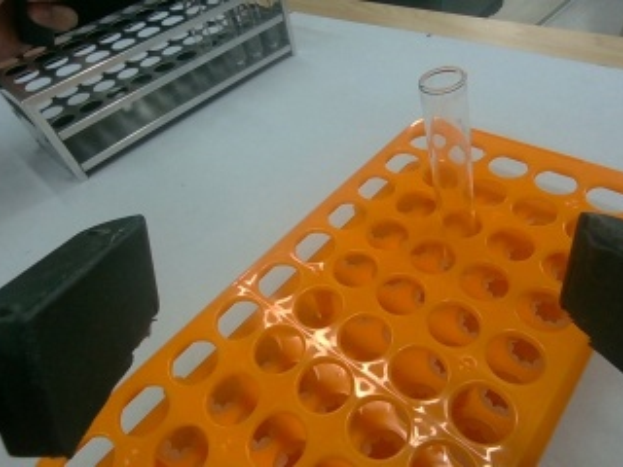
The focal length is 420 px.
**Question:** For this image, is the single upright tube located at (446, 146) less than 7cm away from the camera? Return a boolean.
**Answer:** false

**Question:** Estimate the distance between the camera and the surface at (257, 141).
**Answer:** approximately 34.0cm

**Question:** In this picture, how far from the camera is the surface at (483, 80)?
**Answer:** approximately 34.2cm

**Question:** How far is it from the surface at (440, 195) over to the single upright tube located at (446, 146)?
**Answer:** approximately 2.8cm

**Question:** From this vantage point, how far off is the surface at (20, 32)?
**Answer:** approximately 33.2cm

